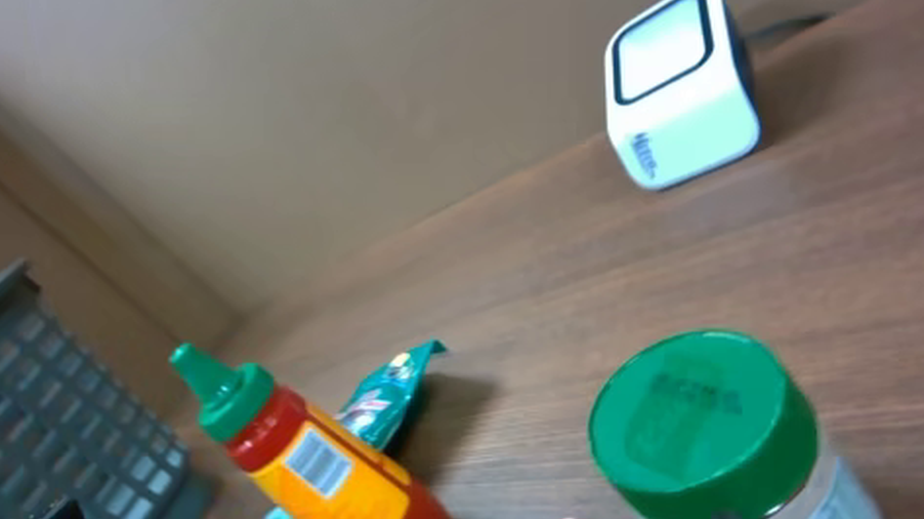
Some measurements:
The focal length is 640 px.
- To retreat from the jar lid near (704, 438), should a gripper at the image's centre head left or right in the picture?
- Left.
- Suppose the lens faces north horizontally: is the barcode more to the west or east of the image centre?
- West.
- Is it wrong to say the barcode isn't to the left of the jar lid?
- Yes.
- Assuming identical actual sizes, which would cover more pixels: the jar lid or the barcode?
- The jar lid.
- If an editor dragged the two together until they overlapped, respecting occlusion by depth, which of the barcode or the jar lid would get covered?
- The barcode.
